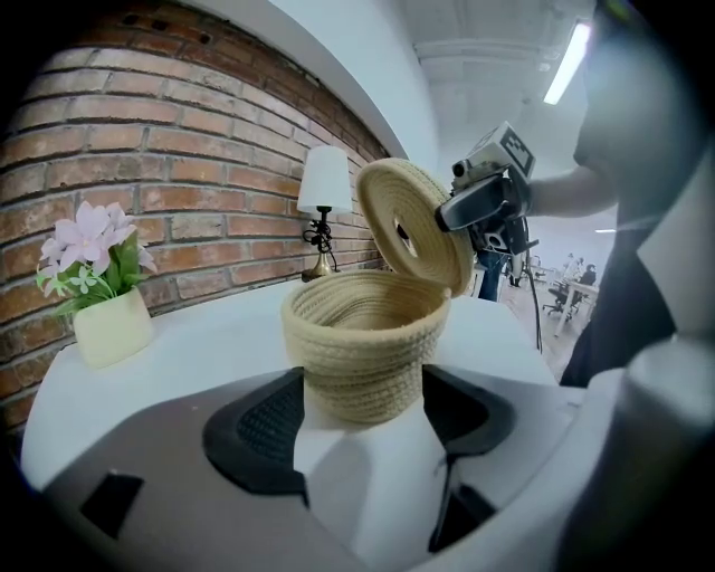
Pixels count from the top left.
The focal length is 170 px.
Q1. Pixel column 451, row 381 is it farther from camera than the box near column 363, row 348?
A1. No.

Q2. Pixel column 359, row 321 is it farther from camera than pixel column 291, row 236?
A2. No.

Q3. Pixel column 278, row 200 is it farther from camera than pixel column 355, row 278?
A3. Yes.

Q4. Pixel column 304, row 299 is it farther from camera than pixel column 333, row 421?
A4. Yes.

Q5. Please determine how far apart the box near column 363, row 348 and pixel column 278, row 200 are. I need it in cm.
A5. 48 cm.

Q6. Work out how far pixel column 291, row 236 is from pixel column 304, row 299. I need it in cm.
A6. 39 cm.

